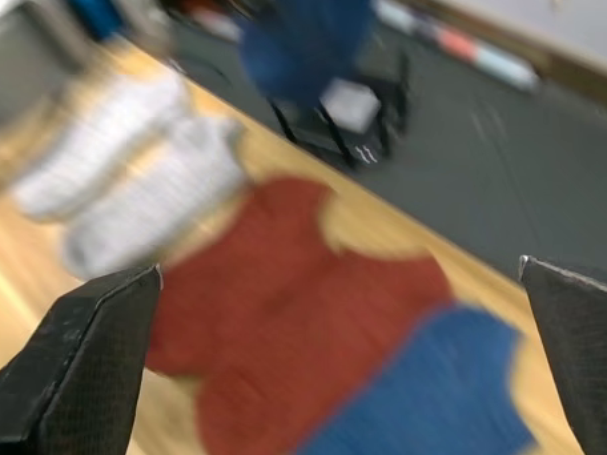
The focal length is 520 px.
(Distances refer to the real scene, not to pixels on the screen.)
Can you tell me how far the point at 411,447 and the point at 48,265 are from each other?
32.1 cm

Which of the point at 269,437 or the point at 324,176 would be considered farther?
the point at 324,176

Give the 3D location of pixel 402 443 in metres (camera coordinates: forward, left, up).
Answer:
(0.316, -0.060, -0.131)

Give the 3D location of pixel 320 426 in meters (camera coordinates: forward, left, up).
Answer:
(0.330, -0.010, -0.126)

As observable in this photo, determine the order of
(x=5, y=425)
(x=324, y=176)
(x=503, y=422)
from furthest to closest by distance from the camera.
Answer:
1. (x=324, y=176)
2. (x=503, y=422)
3. (x=5, y=425)

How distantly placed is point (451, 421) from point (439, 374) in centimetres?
2.8

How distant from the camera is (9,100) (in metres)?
0.211

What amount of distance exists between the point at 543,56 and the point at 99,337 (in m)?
1.254

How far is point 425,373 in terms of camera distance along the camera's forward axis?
334mm

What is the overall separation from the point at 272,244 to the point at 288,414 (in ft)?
0.414

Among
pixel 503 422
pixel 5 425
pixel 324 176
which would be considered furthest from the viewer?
pixel 324 176

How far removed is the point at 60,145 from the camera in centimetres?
49.2

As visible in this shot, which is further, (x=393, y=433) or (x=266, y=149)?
(x=266, y=149)

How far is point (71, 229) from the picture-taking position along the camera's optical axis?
0.423 m

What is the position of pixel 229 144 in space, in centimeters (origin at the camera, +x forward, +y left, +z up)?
(45.0, 6.4, 7.2)

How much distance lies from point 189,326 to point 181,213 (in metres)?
0.098

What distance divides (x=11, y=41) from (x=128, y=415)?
17.6 cm

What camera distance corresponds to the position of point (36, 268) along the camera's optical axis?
1.431 feet

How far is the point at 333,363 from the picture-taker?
0.348m

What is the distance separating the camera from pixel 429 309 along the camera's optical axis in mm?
354

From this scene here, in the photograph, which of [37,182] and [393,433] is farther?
[37,182]

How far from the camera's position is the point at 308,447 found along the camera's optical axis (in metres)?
0.325

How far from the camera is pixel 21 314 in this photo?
416mm
